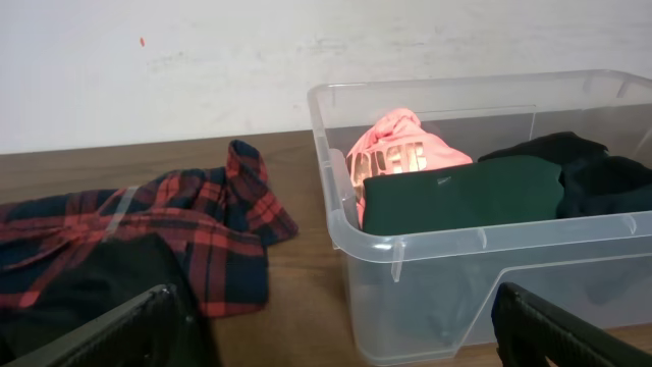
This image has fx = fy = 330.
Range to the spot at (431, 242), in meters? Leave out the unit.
0.169
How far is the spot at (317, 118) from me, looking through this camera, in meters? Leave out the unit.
0.289
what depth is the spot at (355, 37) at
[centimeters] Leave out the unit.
55.7
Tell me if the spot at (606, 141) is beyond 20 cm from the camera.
yes
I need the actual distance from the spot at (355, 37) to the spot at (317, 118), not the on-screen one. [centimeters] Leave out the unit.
33.3
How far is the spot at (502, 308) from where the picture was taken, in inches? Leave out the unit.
3.4
